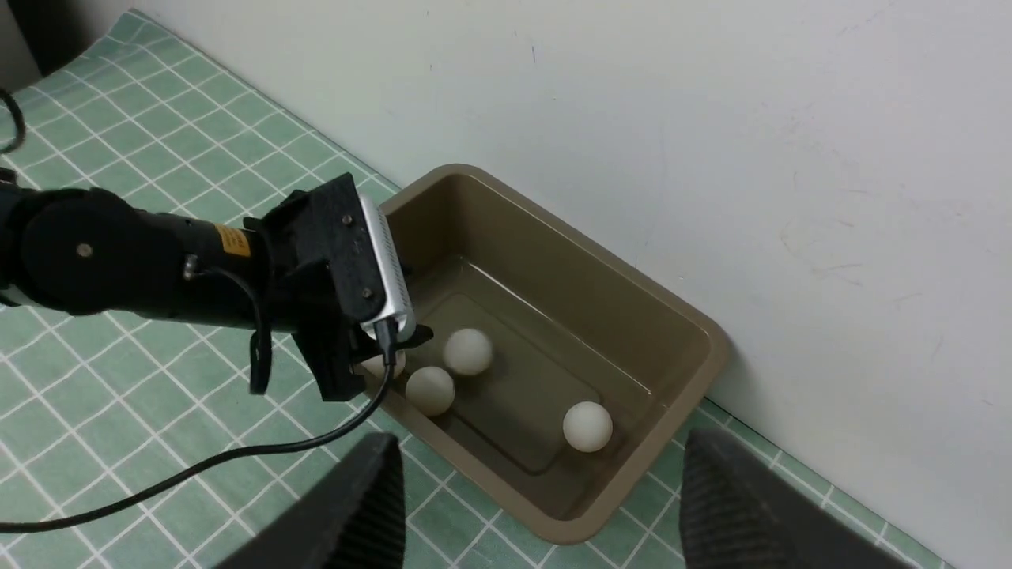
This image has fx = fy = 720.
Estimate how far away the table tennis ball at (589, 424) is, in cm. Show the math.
True span ≈ 3.9 cm
Endpoints: (570, 444), (605, 409)
Apparent span = √((605 − 570)² + (444 − 409)²) = 49 px
Distance = focal length × true span ÷ apparent span = 720 × 3.9 ÷ 49 = 57.3 cm
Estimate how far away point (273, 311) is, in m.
0.40
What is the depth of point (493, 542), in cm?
53.7
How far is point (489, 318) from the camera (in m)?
0.66
